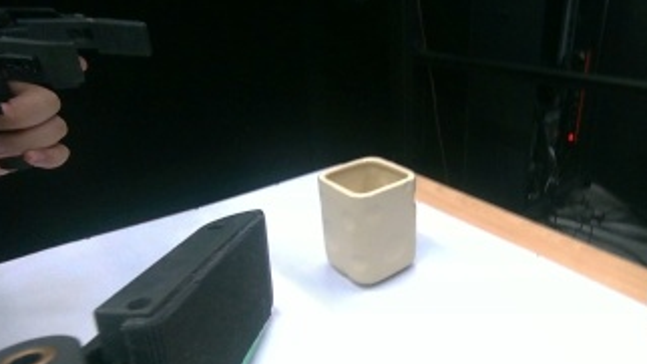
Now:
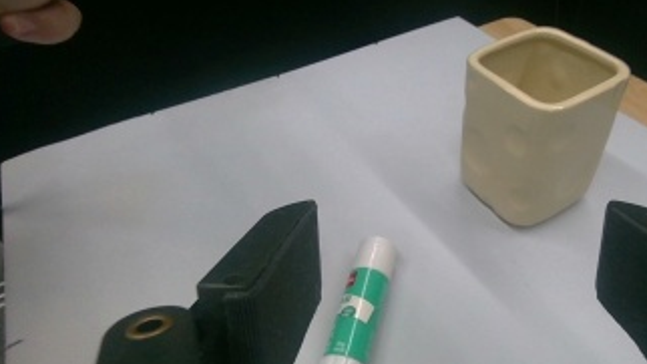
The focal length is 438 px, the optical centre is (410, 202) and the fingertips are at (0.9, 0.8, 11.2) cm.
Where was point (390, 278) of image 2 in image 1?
[268, 321]
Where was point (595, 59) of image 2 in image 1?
[397, 172]
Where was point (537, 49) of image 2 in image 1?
[369, 170]
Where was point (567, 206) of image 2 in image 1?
[400, 269]
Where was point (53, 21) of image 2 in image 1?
[54, 154]
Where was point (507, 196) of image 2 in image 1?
[351, 261]
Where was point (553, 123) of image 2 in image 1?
[365, 205]
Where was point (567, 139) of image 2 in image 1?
[377, 215]
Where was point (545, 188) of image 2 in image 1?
[374, 252]
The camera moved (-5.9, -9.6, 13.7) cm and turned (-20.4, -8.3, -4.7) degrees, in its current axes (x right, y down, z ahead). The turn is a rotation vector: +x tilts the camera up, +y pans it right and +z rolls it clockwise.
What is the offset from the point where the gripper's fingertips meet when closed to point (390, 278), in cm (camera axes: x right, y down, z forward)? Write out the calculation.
Match in image 1: (268, 321)
Lens distortion: small
Corrected for the turn = (268, 321) rotated by (20.4, 8.3, 4.7) degrees = (336, 152)
Shift in y = 152 - 278 = -126 px
Pixels from centre = 152 - 202 = -50 px
Depth = (focal length · move down - pixels from centre · move ahead) / shift = (438 · (-9.6) - (-50) · 13.7) / (-126) = (-4204.8 - (-685)) / (-126) = -3519.8 / (-126) = 27.9 cm
Right of the camera = (x - centre x) · depth / focal length = (390 - 410) · 27.9 / 438 = -1.3 cm
Down from the camera = (y - centre y) · depth / focal length = (278 - 202) · 27.9 / 438 = 4.8 cm
Offset = (right, down, depth) - fingertips = (-1.3, 4.8, 27.9) - (0.9, 0.8, 11.2) = (-2.2, 4.0, 16.7) cm
Between the fingers? no
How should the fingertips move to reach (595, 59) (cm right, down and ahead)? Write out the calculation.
Match in image 1: (397, 172)
Lens distortion: small
Corrected for the turn = (397, 172) rotated by (20.4, 8.3, 4.7) degrees = (473, 5)
Shift in x = 473 - 595 = -122 px
Pixels from centre = 473 - 410 = 63 px
Depth = (focal length · move right - pixels from centre · move ahead) / shift = (438 · (-5.9) - 63 · 13.7) / (-122) = (-2584.2 - 863.1) / (-122) = -3447.3 / (-122) = 28.3 cm
Right of the camera ≈ 12.1 cm
Down from the camera ≈ -9.3 cm
Offset = (right, down, depth) - fingertips = (12.1, -9.3, 28.3) - (0.9, 0.8, 11.2) = (11.2, -10.1, 17.1) cm
Between the fingers? no
